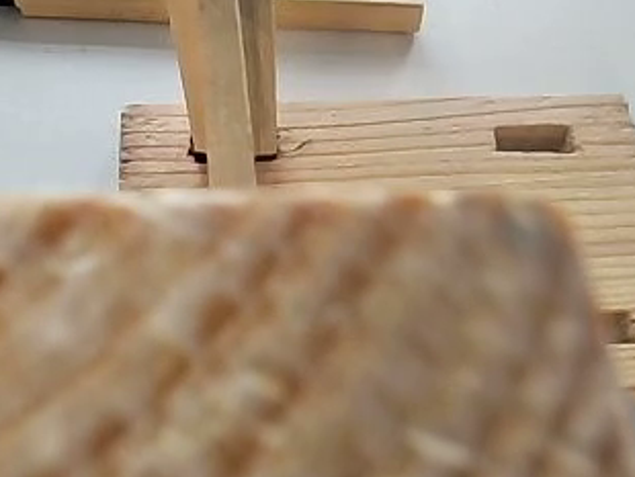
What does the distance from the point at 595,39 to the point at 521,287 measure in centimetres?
34.5

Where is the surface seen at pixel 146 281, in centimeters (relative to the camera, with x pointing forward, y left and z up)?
(6.3, 1.8, -0.4)

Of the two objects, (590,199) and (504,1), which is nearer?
(590,199)

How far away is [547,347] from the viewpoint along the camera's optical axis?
5.6cm

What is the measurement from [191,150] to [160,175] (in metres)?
0.015

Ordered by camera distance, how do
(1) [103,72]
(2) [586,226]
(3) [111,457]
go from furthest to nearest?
1. (1) [103,72]
2. (2) [586,226]
3. (3) [111,457]

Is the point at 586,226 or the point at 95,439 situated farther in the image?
the point at 586,226

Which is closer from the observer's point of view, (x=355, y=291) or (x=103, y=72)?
(x=355, y=291)

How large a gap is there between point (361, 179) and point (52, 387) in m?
0.187

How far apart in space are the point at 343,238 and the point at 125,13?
0.289 m

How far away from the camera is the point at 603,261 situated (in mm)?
245

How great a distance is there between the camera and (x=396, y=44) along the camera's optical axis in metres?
0.334

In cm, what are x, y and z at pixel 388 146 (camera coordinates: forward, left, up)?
(24.8, -2.8, 3.7)

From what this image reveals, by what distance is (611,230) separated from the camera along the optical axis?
0.252 meters

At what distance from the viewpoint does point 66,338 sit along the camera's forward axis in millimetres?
60

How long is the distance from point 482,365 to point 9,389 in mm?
44

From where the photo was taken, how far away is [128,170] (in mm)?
226

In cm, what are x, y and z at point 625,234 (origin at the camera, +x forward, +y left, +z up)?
(25.2, -11.7, 0.2)

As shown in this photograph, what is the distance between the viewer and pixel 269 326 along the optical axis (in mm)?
62

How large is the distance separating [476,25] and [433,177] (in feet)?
0.479

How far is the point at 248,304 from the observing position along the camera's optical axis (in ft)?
0.205

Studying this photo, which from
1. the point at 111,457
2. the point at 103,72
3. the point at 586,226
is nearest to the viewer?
the point at 111,457

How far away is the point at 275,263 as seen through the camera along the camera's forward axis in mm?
64
